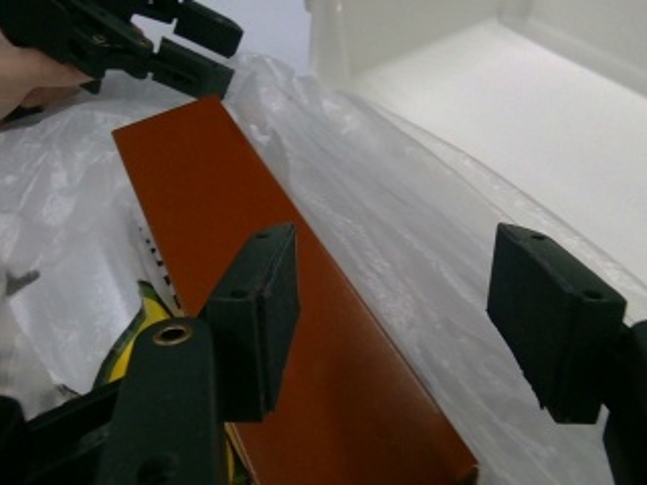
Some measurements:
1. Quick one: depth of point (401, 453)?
It's about 11.0 centimetres away.
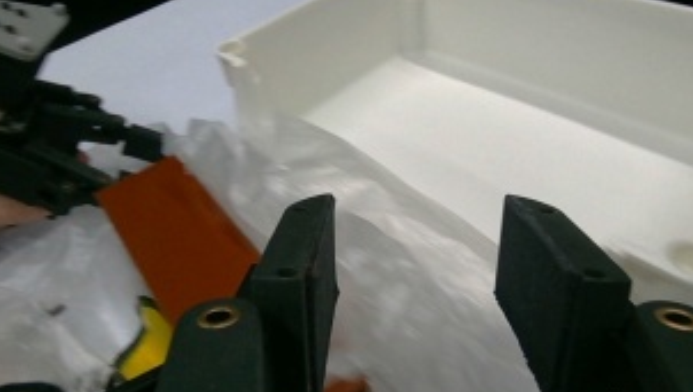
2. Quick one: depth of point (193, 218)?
It's about 24.3 centimetres away.
